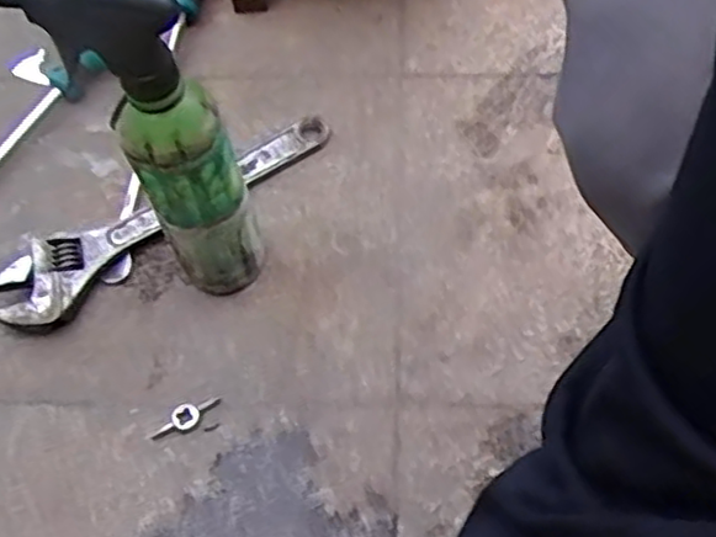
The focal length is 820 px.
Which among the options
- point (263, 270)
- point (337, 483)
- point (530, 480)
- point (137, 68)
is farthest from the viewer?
point (263, 270)

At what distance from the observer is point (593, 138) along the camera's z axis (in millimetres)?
275

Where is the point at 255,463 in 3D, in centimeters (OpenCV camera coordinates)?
(-6.9, 13.1, 55.2)

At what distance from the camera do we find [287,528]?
1.735ft

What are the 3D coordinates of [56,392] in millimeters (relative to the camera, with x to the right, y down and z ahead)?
(-210, 86, 576)

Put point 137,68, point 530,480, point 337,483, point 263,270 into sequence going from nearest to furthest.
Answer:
point 530,480
point 137,68
point 337,483
point 263,270

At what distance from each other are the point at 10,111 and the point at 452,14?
0.402 meters

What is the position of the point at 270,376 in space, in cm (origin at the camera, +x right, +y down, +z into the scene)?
(-6.2, 7.6, 57.9)

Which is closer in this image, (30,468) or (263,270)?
(30,468)

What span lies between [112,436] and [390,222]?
254 mm

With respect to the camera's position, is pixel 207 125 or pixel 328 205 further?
pixel 328 205

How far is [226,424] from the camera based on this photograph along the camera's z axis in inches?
22.20

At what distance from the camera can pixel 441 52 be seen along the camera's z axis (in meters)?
0.723

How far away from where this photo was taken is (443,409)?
1.847ft

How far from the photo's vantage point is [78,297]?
59.7 centimetres

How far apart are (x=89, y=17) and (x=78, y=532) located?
12.71 inches

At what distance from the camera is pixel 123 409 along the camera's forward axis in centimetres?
57.4

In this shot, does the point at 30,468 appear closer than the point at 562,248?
Yes

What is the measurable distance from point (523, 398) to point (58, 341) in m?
0.334

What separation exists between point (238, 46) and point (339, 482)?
0.396 m

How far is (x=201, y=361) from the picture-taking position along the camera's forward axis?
1.920 ft

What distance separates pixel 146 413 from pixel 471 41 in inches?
16.65

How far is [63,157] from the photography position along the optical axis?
67.0 cm
